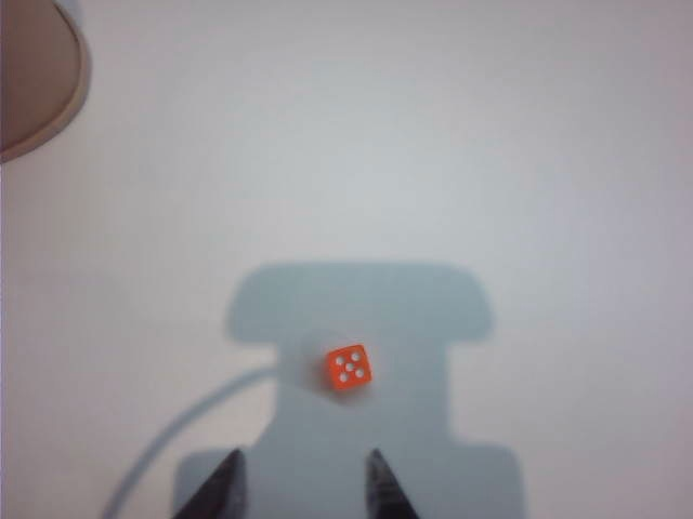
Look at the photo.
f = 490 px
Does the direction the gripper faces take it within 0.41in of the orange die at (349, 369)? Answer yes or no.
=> No
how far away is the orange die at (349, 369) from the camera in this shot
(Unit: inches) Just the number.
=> 5.8
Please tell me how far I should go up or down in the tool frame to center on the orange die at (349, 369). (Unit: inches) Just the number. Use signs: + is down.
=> 0.9
